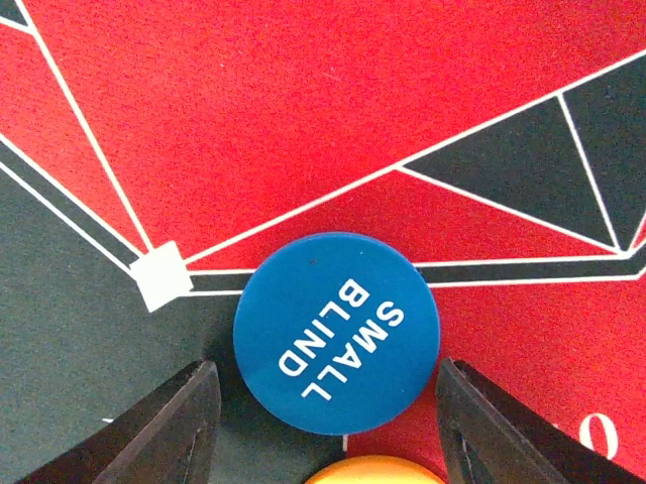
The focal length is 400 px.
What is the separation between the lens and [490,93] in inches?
3.47

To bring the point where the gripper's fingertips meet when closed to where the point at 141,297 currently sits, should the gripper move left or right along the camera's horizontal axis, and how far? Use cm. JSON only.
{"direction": "left", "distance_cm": 4.4}

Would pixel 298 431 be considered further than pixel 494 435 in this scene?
Yes

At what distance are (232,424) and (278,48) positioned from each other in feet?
0.295

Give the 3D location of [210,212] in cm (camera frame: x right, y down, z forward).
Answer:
(-2.6, -0.7, 9.1)

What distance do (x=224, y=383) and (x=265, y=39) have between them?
0.081 m

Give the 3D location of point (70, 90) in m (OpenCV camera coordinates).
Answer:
(-0.056, -0.034, 0.087)

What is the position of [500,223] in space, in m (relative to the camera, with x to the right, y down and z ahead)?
(0.042, -0.004, 0.092)

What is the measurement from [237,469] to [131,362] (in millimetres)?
38

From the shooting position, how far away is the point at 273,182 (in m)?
0.090

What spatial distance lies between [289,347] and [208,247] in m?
0.030

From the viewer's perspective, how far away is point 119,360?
0.096 m

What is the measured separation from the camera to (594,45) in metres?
0.087

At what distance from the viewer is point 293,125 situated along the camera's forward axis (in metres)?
0.089

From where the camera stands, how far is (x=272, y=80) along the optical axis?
0.087 m

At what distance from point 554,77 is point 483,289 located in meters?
0.051

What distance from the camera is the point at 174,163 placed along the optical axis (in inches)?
3.53

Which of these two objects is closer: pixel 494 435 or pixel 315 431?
pixel 494 435

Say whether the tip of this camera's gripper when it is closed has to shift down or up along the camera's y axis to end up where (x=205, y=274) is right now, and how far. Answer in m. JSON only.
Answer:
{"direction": "up", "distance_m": 0.027}

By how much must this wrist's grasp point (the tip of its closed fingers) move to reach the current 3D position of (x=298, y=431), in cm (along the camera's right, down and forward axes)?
(-0.7, 1.3, 0.3)

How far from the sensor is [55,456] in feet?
0.324

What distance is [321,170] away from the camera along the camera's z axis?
0.295 feet

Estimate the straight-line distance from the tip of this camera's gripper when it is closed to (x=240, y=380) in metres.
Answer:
0.021

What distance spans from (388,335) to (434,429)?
0.030 m
